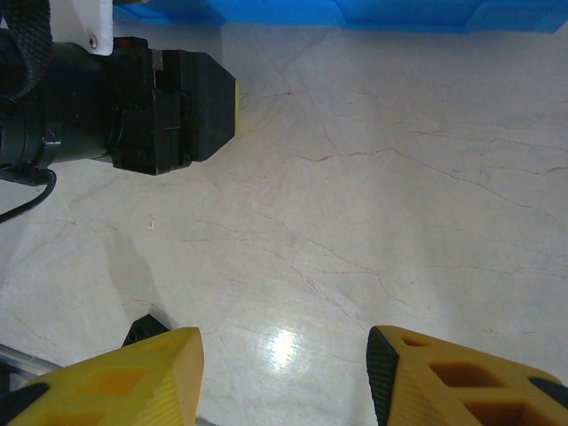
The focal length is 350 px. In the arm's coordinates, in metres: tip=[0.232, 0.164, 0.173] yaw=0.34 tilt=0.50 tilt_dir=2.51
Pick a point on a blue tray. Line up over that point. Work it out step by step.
Blue tray: at (403, 15)
Spot straight below the gripper: (352, 251)
Gap right in the image ≈ 0.033 m
Gap up in the image ≈ 0.144 m
Image right, in the arm's axes = (cos(yaw), sin(yaw)) = (cos(0.34), sin(0.34)) = (0.943, 0.333)
Image up, in the arm's axes = (-sin(yaw), cos(yaw)) = (-0.333, 0.943)
Move = gap right * image right + gap up * image up = 0.033 * (0.943, 0.333) + 0.144 * (-0.333, 0.943) = (-0.017, 0.147) m
New position = tip + move = (0.232, 0.164) + (-0.017, 0.147) = (0.215, 0.311) m
Distance to move = sqrt((-0.017)^2 + 0.147^2) = 0.148 m
Lined up to begin with (within 0.02 m)? 0.148 >= 0.02, so no
